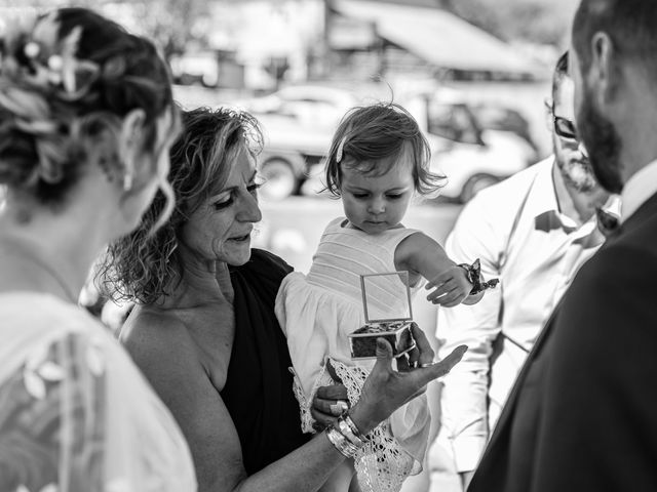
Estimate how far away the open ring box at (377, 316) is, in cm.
269.9
